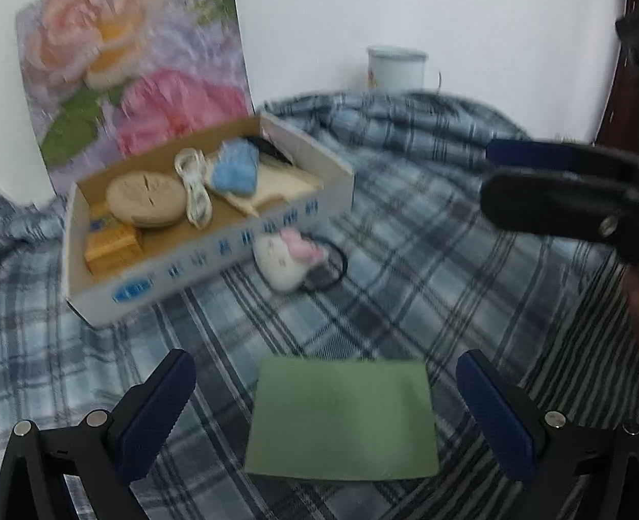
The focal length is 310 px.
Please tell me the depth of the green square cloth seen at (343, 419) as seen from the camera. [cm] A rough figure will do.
15
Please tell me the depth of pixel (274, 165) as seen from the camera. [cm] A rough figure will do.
31
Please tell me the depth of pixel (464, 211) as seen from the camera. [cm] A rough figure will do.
26
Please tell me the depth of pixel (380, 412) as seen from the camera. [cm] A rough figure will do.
15
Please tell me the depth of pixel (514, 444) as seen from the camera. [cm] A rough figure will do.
6
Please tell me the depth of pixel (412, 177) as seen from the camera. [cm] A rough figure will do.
31
